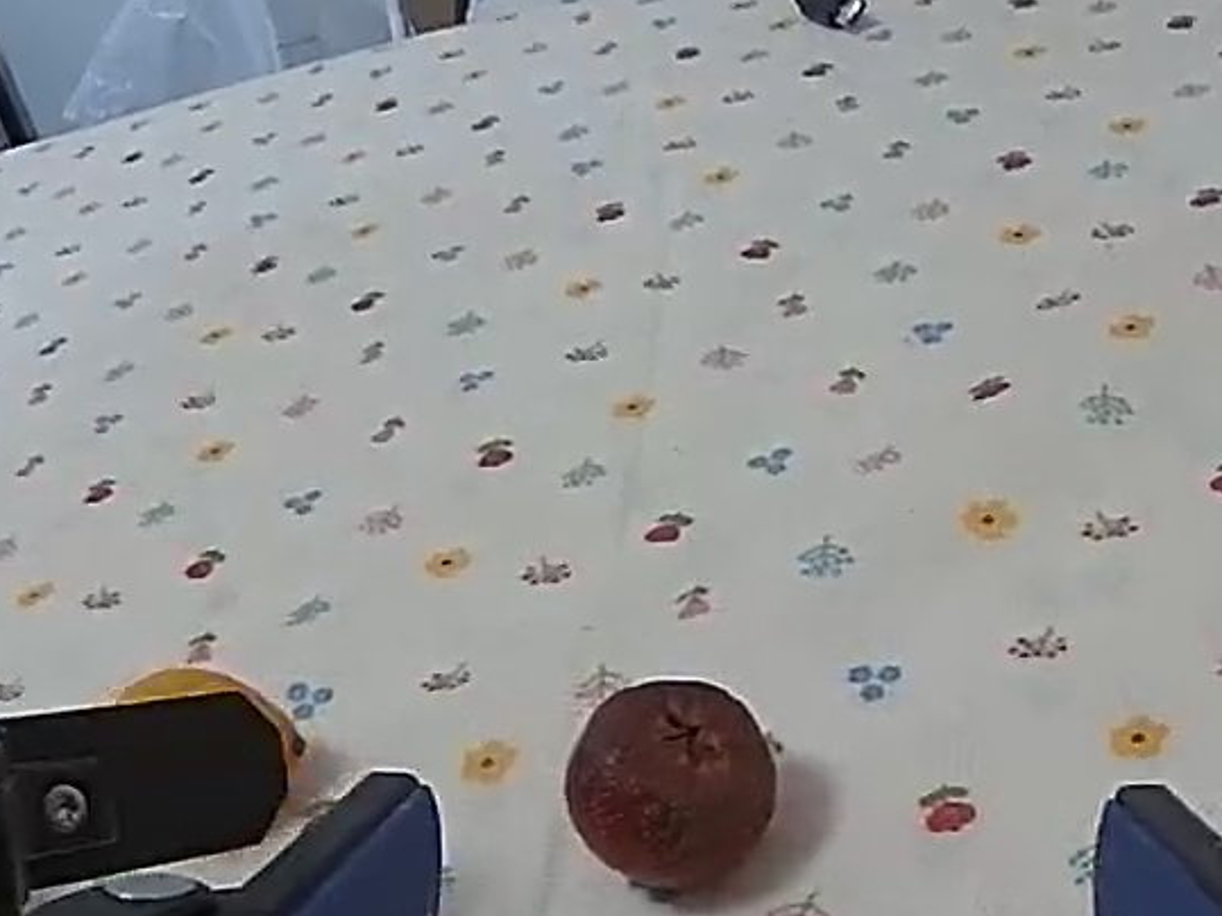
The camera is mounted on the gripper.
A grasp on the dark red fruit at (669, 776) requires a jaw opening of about 2.5 cm.
